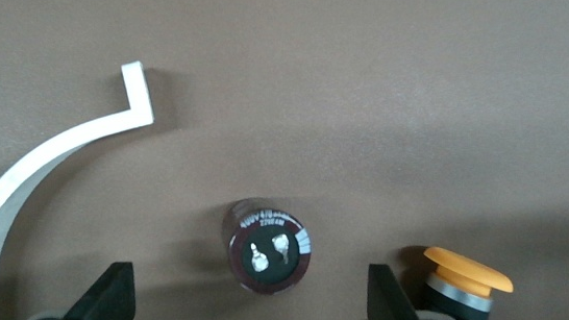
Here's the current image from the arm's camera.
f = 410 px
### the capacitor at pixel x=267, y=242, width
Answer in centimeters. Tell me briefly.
In reality, the capacitor at pixel x=267, y=242 is 2.9cm wide.

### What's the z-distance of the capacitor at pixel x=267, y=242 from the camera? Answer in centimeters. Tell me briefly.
From where the picture was taken, the capacitor at pixel x=267, y=242 is about 14.2cm away.

